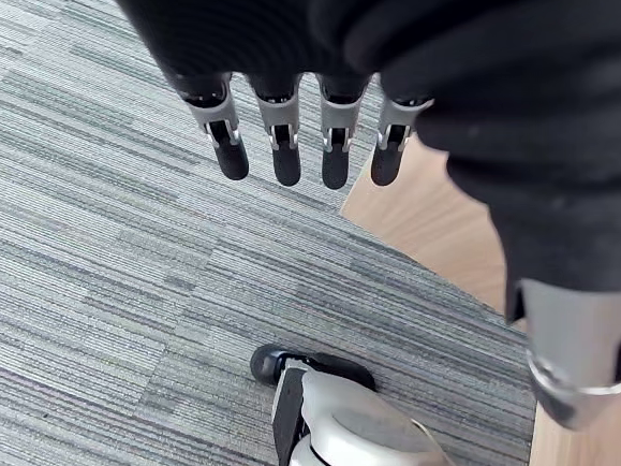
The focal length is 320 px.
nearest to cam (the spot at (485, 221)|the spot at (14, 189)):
The spot at (485, 221)
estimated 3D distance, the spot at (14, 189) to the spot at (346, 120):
62.1cm
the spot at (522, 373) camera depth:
52.4cm
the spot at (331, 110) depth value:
13.9cm
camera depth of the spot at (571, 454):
43.6cm
